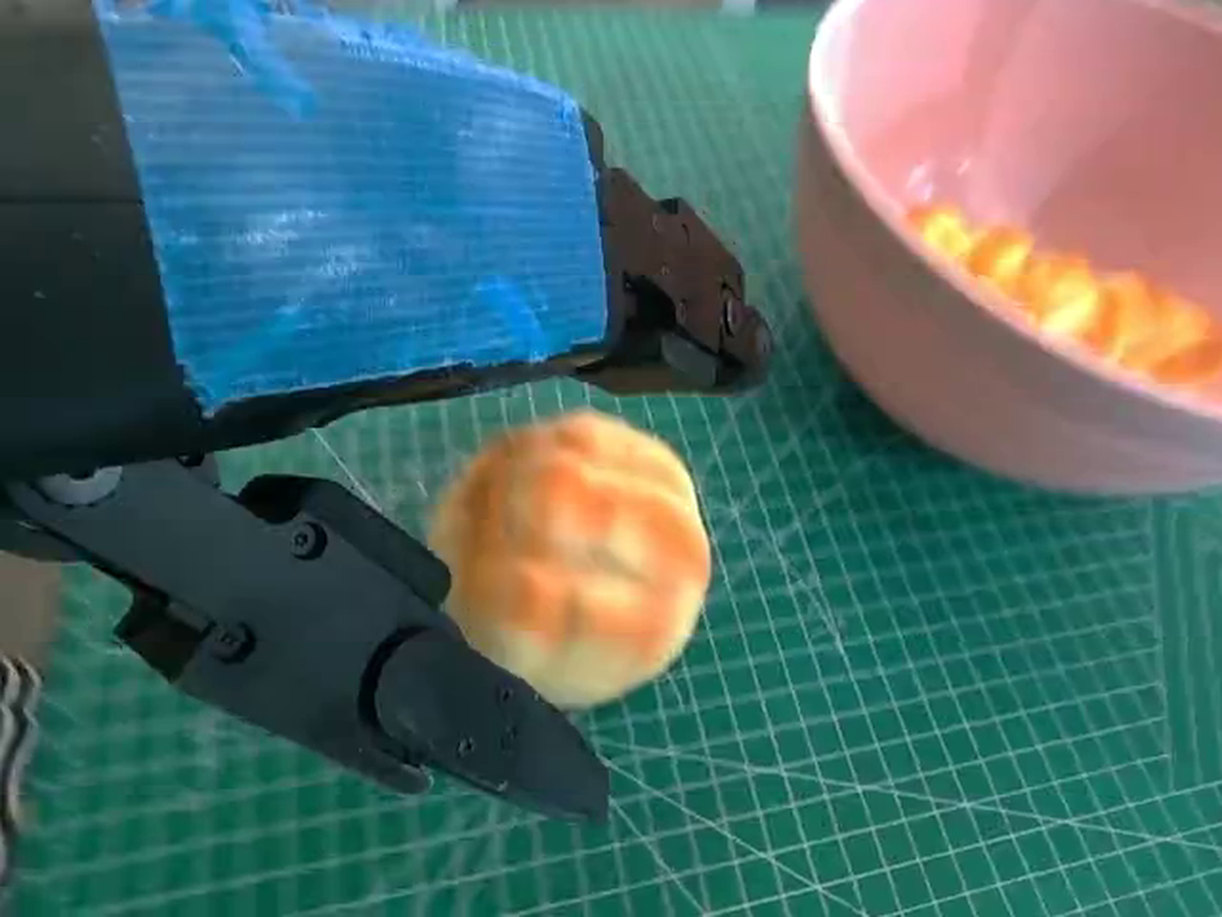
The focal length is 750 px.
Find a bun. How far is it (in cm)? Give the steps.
Location: (568, 553)
Opposite edges: (535, 421), (612, 699)
Size in pixels = √((612 - 535)² + (699 - 421)²) = 288 px
Physical size ≈ 5.7 cm
Depth = focal length × physical size / size in pixels = 750 × 5.7 / 288 = 14.8 cm
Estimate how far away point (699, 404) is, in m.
0.233
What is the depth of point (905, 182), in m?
0.263
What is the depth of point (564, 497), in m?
0.138
